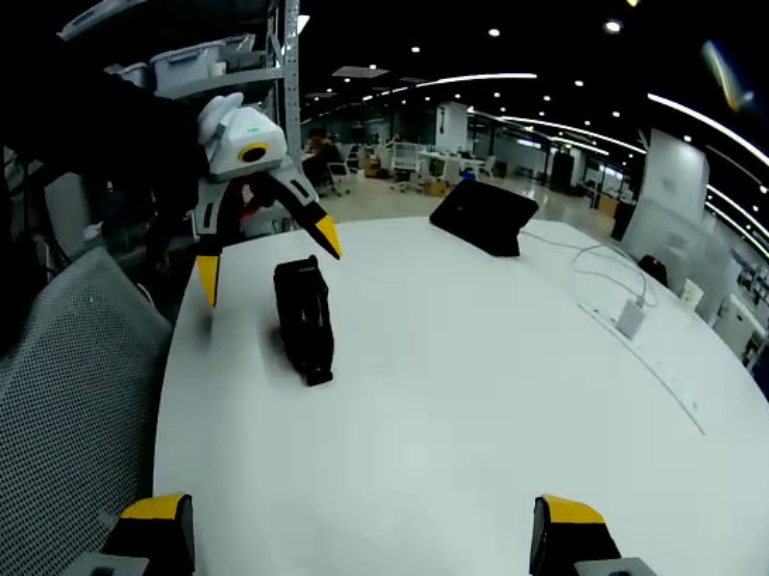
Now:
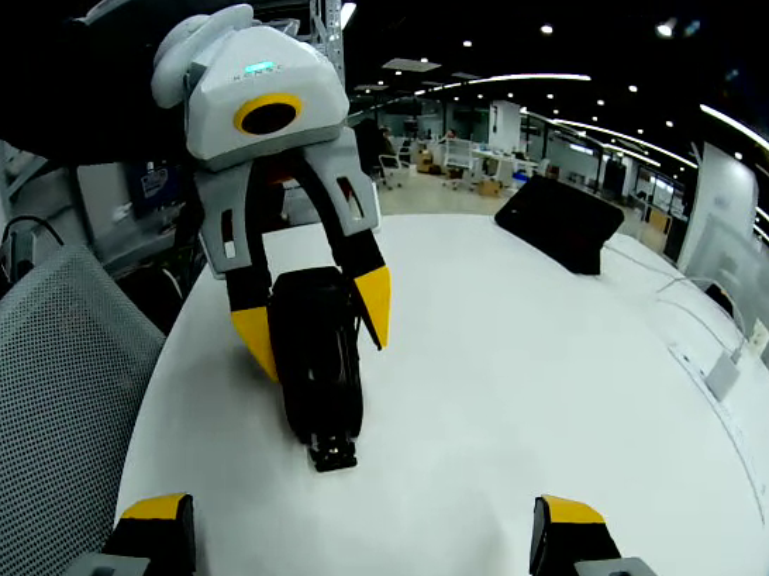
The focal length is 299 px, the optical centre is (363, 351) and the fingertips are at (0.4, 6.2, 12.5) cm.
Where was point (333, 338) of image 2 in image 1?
[318, 297]
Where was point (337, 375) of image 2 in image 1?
[318, 320]
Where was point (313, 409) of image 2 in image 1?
[304, 342]
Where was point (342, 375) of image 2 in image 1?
[321, 321]
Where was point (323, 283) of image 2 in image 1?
[306, 266]
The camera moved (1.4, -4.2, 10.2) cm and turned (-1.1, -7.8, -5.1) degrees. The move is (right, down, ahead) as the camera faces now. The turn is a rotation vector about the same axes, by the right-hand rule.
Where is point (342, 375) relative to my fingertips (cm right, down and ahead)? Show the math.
In image 1: (321, 321)
Lens distortion: small
Without the rotation = (321, 321) rotated by (1.1, 7.8, 5.1) degrees = (365, 314)
Disparity in y = 314 - 375 = -61 px
Pixels from centre = 314 - 351 = -37 px
Depth = (focal length · move down - pixels from centre · move ahead) / disparity = (299 · (-4.2) - (-37) · 10.2) / (-61) = (-1255.8 - (-377.4)) / (-61) = -878.4 / (-61) = 14.4 cm
Right of the camera = (x - centre x) · depth / focal length = (342 - 363) · 14.4 / 299 = -1.0 cm
Down from the camera = (y - centre y) · depth / focal length = (375 - 351) · 14.4 / 299 = 1.2 cm
From the fingertips = (right, down, depth) - fingertips = (-1.0, 1.2, 14.4) - (0.4, 6.2, 12.5) = (-1.4, -5.0, 1.9) cm
Is that point where the fingertips would close? no
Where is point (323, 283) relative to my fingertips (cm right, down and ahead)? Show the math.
In image 1: (306, 266)
Lens distortion: too large to triangulate
Estimated depth ≈ 15.3 cm
Right of the camera = (x - centre x) · depth / focal length = (323 - 363) · 15.3 / 299 = -2.0 cm
Down from the camera = (y - centre y) · depth / focal length = (283 - 351) · 15.3 / 299 = -3.5 cm
From the fingertips = (right, down, depth) - fingertips = (-2.0, -3.5, 15.3) - (0.4, 6.2, 12.5) = (-2.4, -9.7, 2.8) cm
Is that point where the fingertips would close? no
